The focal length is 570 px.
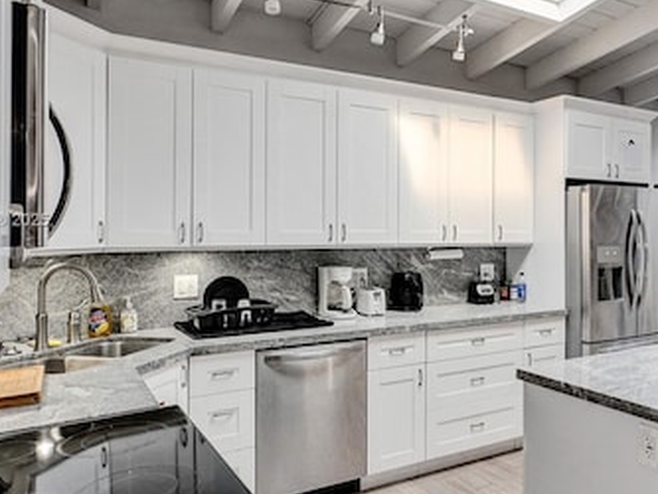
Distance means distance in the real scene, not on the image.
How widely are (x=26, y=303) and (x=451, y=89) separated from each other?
2.82 m

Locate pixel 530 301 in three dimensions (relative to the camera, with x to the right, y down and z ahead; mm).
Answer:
(1489, 400, 4057)

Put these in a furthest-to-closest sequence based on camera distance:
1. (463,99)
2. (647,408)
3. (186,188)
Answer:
1. (463,99)
2. (186,188)
3. (647,408)

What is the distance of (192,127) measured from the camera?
3102 mm

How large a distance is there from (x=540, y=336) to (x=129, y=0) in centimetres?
315

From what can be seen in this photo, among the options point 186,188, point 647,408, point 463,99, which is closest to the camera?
point 647,408

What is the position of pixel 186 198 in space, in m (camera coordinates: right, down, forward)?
(-0.70, -0.25, 3.10)

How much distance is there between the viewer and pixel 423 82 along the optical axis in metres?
4.04

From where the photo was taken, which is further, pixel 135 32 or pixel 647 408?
pixel 135 32

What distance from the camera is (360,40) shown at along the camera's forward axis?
3830mm

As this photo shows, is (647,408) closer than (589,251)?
Yes

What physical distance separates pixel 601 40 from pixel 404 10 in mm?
1366

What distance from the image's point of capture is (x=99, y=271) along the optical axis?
323 centimetres

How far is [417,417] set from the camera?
3343mm

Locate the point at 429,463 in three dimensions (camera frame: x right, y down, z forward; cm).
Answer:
(61, 128, 341)

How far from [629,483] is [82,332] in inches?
100

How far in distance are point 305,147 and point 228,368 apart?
1274mm

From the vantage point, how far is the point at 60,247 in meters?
2.67

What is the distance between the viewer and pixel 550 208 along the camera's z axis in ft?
12.7

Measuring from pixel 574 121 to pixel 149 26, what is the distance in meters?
2.75

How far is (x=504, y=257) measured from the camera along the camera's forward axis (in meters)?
4.34

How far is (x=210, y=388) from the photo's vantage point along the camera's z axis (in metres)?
2.88

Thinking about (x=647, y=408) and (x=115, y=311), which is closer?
(x=647, y=408)
